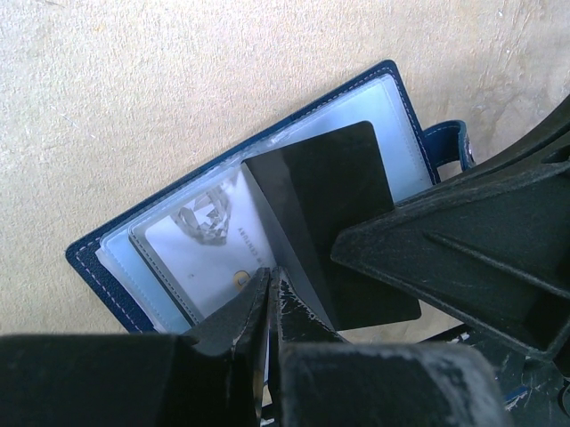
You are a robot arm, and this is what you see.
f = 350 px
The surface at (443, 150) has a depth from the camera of 6.8 in.
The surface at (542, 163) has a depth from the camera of 4.1 in.
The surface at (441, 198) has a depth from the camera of 4.7 in.
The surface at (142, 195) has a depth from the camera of 5.3 in.
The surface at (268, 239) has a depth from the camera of 5.9 in.
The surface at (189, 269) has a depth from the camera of 5.4 in.
